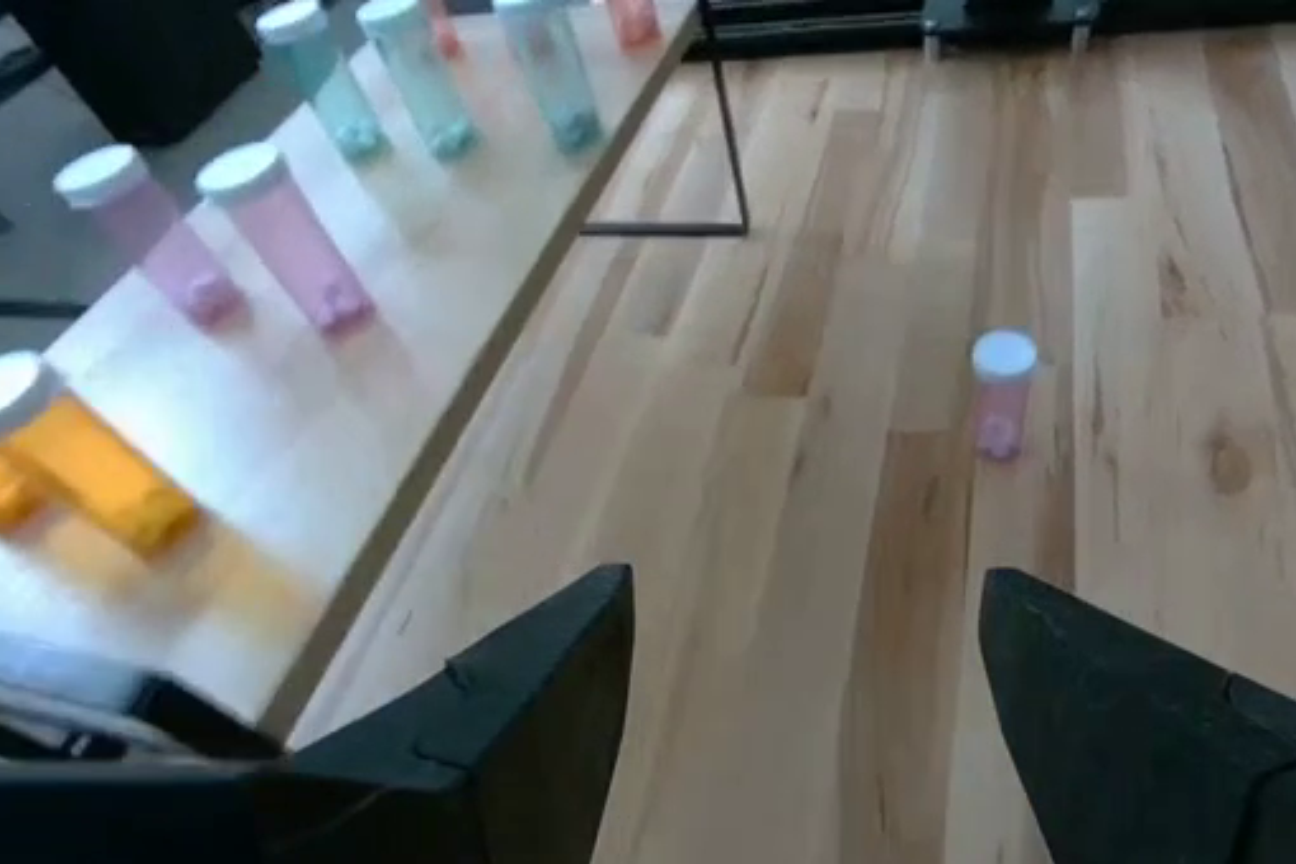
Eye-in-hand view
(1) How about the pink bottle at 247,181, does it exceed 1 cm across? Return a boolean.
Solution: True
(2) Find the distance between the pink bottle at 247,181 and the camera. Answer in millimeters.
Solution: The depth is 258 mm.
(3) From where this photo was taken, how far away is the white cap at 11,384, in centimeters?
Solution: Roughly 20.8 cm from the viewpoint.
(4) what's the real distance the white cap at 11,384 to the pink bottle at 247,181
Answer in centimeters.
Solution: They're about 9.1 cm apart.
